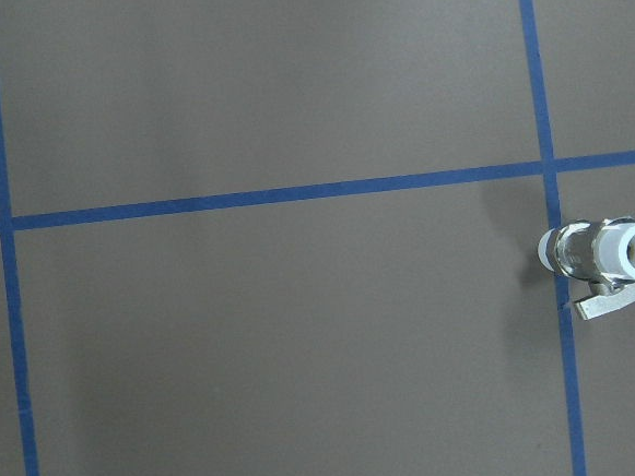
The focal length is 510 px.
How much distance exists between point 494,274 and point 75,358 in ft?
1.03

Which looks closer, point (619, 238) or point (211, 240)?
point (619, 238)

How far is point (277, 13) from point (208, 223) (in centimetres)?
16.2

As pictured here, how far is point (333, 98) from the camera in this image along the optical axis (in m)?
0.38

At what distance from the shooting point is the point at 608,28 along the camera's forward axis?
379mm

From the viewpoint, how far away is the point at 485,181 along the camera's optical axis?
14.80 inches

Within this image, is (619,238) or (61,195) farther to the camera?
(61,195)

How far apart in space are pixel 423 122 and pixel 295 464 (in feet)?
0.88

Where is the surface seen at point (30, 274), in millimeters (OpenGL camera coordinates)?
(-210, -27, -369)

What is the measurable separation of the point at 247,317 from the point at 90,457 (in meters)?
0.15

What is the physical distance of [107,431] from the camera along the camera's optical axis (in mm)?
368

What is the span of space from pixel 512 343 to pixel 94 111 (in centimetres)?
35.1

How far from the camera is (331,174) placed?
37.4 centimetres

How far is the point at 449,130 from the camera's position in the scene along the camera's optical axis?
376mm

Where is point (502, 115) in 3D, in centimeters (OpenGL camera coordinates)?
(13.6, 9.1, -37.7)

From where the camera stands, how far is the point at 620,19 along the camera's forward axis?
37.9 centimetres

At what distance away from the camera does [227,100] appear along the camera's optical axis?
1.224 feet

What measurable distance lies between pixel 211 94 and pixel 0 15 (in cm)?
16.6

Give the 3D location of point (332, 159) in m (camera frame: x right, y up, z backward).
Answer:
(0.011, 0.058, -0.374)

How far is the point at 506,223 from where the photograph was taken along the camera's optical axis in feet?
1.23

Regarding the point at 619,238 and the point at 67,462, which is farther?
the point at 67,462
